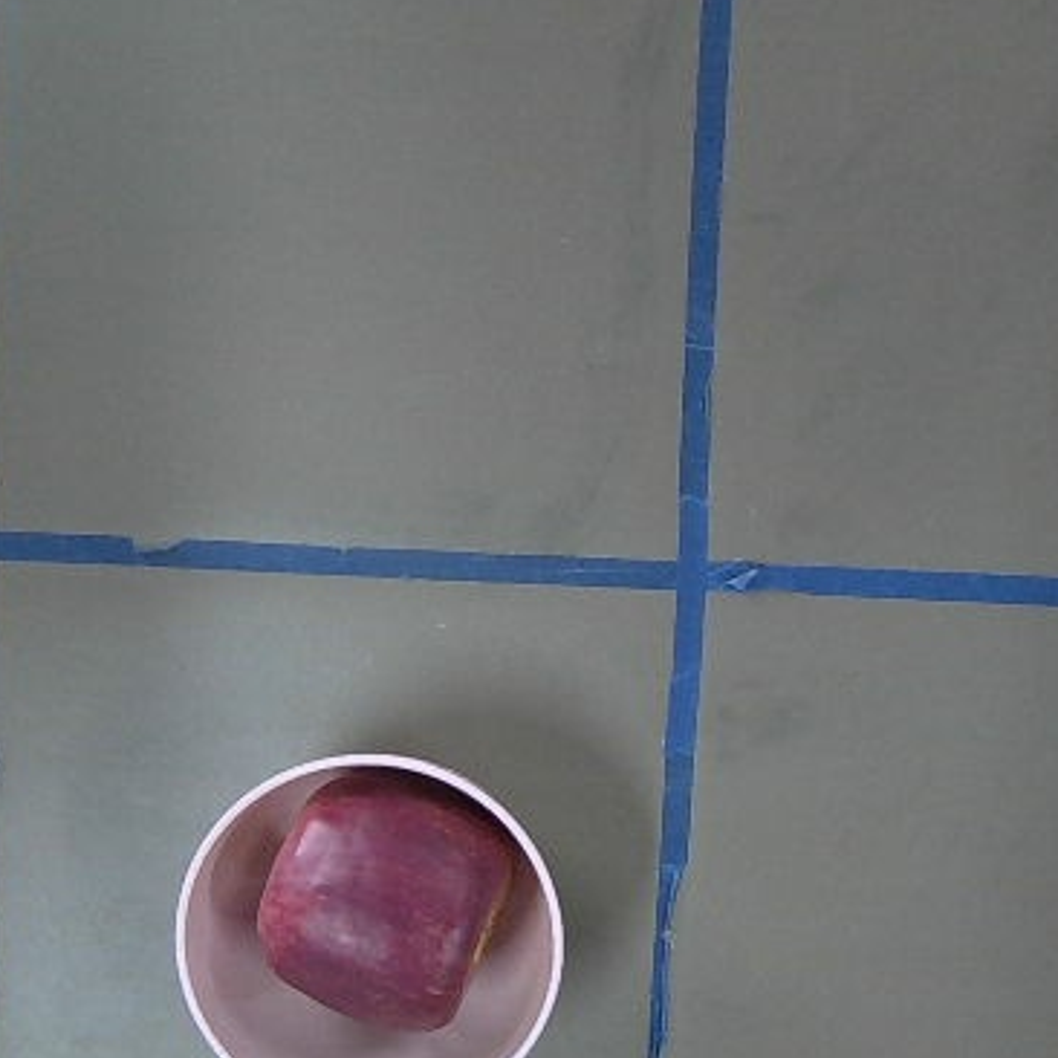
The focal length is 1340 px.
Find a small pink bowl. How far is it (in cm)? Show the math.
Location: (293, 1050)
Edge pixels: (177, 940), (562, 940)
Span in the image = 562 - 177 = 385 px
Physical span ≈ 11.9 cm
Distance = focal length · physical span / span in the image = 1340 · 11.9 / 385 = 41.4 cm
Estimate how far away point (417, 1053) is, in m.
0.442
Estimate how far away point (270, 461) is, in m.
0.451
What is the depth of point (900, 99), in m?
0.437
